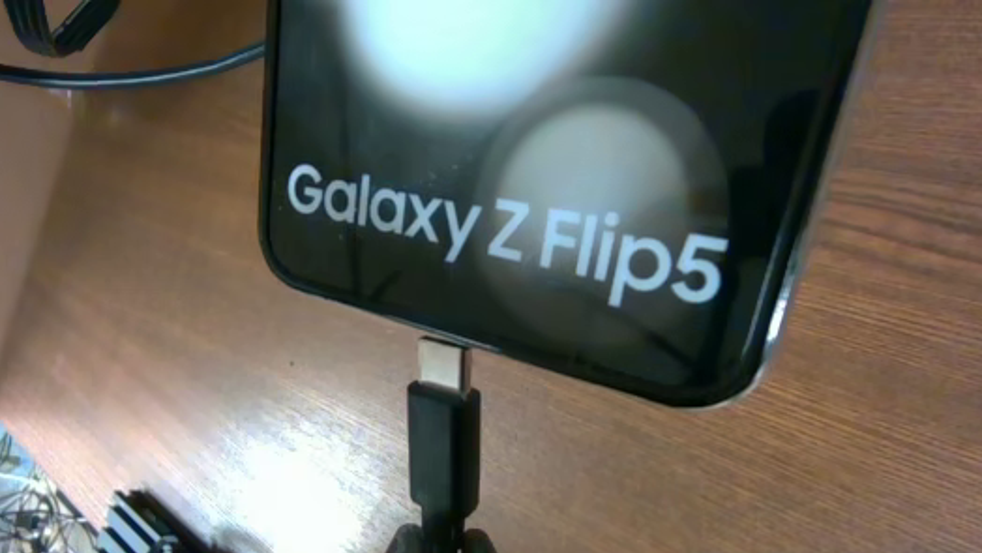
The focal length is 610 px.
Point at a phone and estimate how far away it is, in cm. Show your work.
Location: (546, 158)
Endpoints: (263, 203), (816, 203)
Apparent size = 816 - 263 = 553 px
Physical size ≈ 6.6 cm
Distance = focal length × physical size / apparent size = 610 × 6.6 / 553 = 7.3 cm
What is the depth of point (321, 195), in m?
0.08
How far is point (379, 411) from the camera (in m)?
0.40
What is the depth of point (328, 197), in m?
0.08
